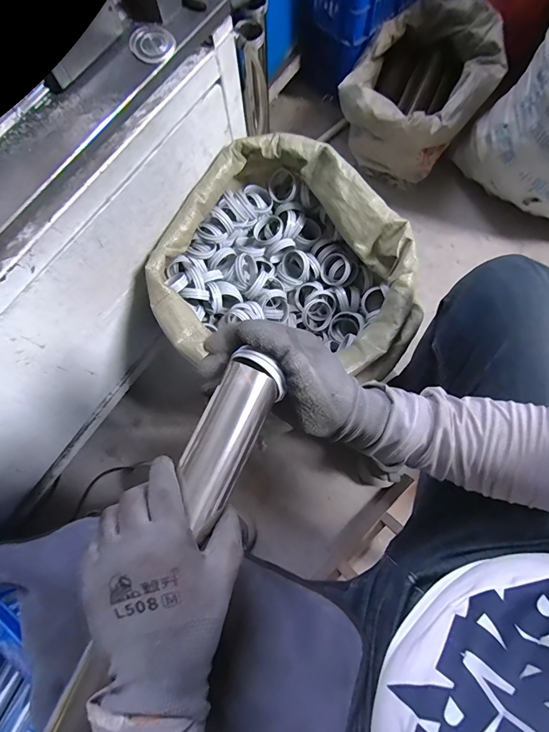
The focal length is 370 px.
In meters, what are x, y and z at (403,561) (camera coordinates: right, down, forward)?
(0.145, 0.219, 0.416)

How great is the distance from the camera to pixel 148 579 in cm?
24.2

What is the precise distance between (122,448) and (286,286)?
0.519 m

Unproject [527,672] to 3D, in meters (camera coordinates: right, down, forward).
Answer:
(0.166, 0.201, 0.244)

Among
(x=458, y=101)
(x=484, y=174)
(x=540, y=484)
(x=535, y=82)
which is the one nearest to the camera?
(x=540, y=484)

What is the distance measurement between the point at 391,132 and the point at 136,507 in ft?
3.098

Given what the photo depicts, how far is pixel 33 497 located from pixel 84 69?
2.355 feet

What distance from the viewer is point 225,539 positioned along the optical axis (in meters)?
0.297

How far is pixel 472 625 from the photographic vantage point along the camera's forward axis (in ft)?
0.930

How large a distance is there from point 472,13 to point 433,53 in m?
0.101

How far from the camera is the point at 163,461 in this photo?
1.030 ft

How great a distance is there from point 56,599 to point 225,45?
671 mm

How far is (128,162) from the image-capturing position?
481mm

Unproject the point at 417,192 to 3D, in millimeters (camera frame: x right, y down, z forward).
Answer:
(384, -465, 998)

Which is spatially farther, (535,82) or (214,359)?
(535,82)

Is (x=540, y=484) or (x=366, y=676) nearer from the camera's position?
(x=540, y=484)

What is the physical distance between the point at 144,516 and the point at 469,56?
1.237 metres

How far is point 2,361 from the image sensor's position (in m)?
0.482

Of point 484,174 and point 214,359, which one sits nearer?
point 214,359

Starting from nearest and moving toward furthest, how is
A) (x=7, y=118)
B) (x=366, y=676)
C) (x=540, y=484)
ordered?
(x=540, y=484)
(x=366, y=676)
(x=7, y=118)

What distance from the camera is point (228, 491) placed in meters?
0.330

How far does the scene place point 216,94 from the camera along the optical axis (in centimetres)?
54.3

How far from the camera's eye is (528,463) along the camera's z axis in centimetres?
32.0
